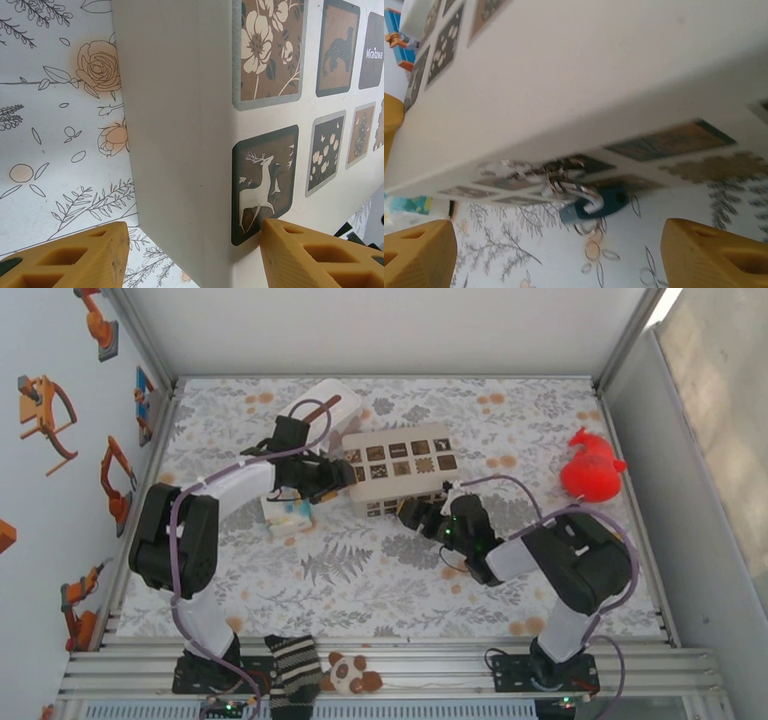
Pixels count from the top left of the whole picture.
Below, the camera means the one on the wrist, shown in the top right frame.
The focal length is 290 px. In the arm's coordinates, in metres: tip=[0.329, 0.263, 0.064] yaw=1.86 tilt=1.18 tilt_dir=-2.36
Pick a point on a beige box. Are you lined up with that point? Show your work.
Beige box: at (616, 47)
Where the gripper would land if it went straight down: (650, 245)
Error right in the image ≈ 0.052 m (measured parallel to the ground, though from here the point appears left of the landing spot)
Error up in the image ≈ 0.023 m
Image right, in the arm's axes = (cos(yaw), sin(yaw)) = (cos(1.86), sin(1.86)) = (-0.285, 0.958)
Image up, in the arm's axes = (-sin(yaw), cos(yaw)) = (-0.958, -0.285)
Move = error right * image right + error up * image up = 0.052 * (-0.285, 0.958) + 0.023 * (-0.958, -0.285) = (-0.037, 0.043) m
New position = tip + move = (0.329, 0.263) + (-0.037, 0.043) = (0.292, 0.306) m
Distance to move = sqrt((-0.037)^2 + 0.043^2) = 0.057 m
Lined up (within 0.02 m)? 0.057 >= 0.02, so no
